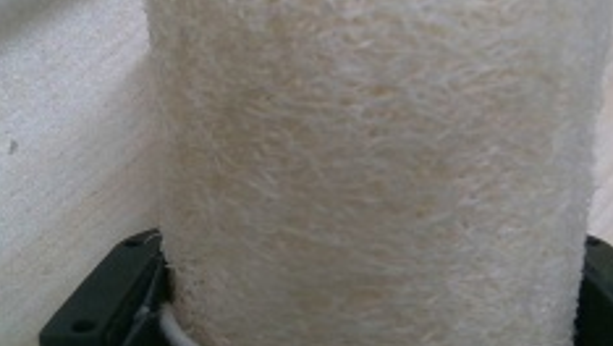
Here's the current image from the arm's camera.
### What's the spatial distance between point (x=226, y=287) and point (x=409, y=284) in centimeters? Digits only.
2.2

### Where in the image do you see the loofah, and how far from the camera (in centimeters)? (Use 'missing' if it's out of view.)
(x=375, y=205), 6.0cm

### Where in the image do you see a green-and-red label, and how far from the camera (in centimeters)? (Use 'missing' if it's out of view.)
missing

